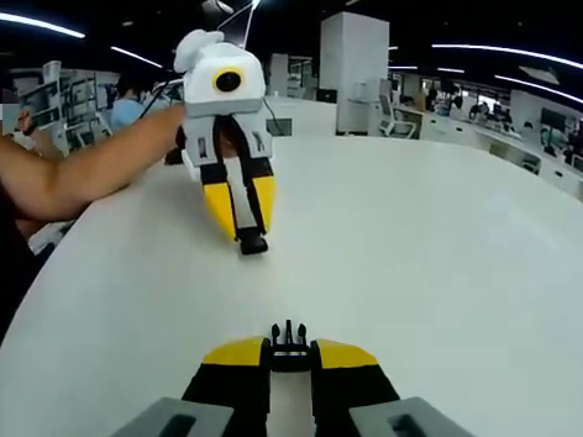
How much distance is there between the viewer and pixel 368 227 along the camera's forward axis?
0.811ft

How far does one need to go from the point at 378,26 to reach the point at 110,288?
5459 mm

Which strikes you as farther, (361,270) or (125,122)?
(125,122)

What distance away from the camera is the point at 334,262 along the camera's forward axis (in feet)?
0.652

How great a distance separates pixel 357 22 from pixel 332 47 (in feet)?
2.353

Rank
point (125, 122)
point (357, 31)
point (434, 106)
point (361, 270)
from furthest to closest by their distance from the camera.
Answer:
point (357, 31) → point (434, 106) → point (125, 122) → point (361, 270)

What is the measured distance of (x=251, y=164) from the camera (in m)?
0.222

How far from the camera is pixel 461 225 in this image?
25.5cm

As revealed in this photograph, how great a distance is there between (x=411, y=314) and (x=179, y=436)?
150mm

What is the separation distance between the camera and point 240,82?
19.4 centimetres

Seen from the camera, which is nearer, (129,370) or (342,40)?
(129,370)

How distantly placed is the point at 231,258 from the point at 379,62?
5.179 metres

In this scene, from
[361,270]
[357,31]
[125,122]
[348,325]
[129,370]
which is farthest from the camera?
[357,31]

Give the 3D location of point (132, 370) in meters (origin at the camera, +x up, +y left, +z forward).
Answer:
(-0.082, 0.087, 0.105)

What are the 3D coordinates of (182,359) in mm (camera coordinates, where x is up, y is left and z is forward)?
(-76, 59, 117)

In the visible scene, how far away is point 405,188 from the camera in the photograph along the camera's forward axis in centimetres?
34.9

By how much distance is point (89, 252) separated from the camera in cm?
19.8

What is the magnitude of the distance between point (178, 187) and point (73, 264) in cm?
19.0

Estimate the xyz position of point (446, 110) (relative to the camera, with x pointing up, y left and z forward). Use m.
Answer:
(1.637, -2.307, 3.160)

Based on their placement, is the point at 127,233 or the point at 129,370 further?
the point at 127,233

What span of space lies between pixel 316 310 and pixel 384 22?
552.3cm

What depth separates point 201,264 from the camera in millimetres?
193

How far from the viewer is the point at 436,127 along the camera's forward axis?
2.465 meters
